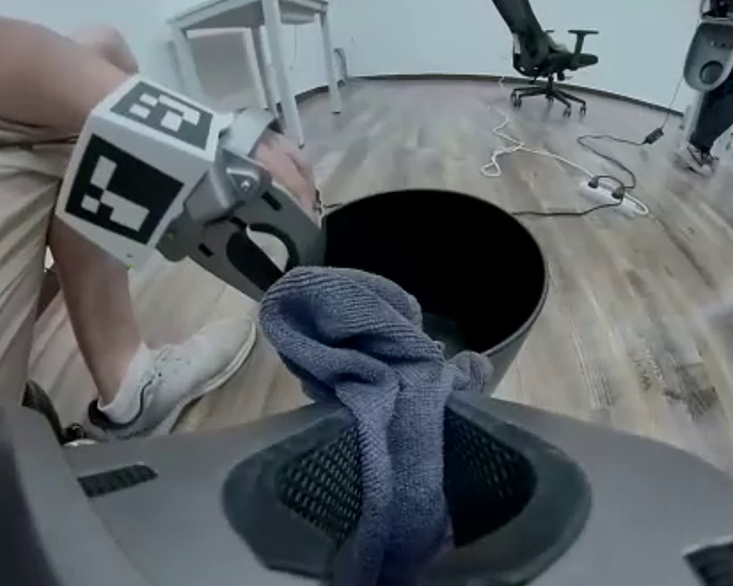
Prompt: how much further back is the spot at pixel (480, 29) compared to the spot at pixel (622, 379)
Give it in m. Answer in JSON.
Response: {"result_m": 1.78}

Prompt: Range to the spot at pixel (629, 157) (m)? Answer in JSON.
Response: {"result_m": 0.87}

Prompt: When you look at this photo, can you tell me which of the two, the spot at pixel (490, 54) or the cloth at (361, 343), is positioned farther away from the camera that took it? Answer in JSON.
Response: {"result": "spot at pixel (490, 54)"}

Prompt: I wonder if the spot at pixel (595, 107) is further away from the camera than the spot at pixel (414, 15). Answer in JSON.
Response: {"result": false}

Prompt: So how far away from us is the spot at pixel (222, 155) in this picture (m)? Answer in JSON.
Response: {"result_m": 0.14}

